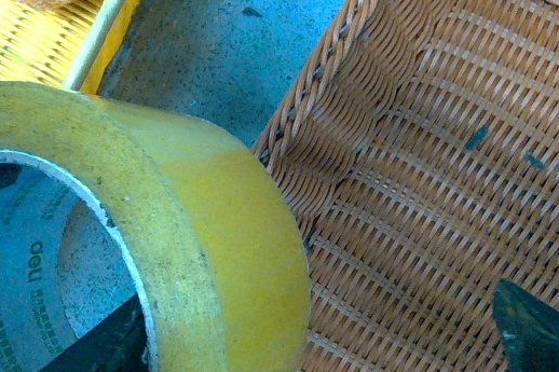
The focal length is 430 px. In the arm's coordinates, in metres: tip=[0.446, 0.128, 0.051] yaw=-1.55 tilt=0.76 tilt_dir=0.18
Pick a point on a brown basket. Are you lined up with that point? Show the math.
Brown basket: at (445, 145)
Where the gripper would land if lowered straight down: (336, 292)
Offset right in the picture ≈ 0.061 m
Offset up in the picture ≈ 0.080 m
Picture right, in the arm's axes = (cos(yaw), sin(yaw)) = (cos(-1.55), sin(-1.55)) = (0.021, -1.000)
Picture up, in the arm's axes = (-sin(yaw), cos(yaw)) = (1.000, 0.021)
Move = offset right × picture right + offset up × picture up = 0.061 × (0.021, -1.000) + 0.080 × (1.000, 0.021) = (0.081, -0.059) m
Goal = tip + move = (0.446, 0.128) + (0.081, -0.059) = (0.527, 0.069) m
Length of the move = √(0.081² + (-0.059)²) = 0.100 m
Lined up (within 0.02 m)? 0.100 ≥ 0.02, so no
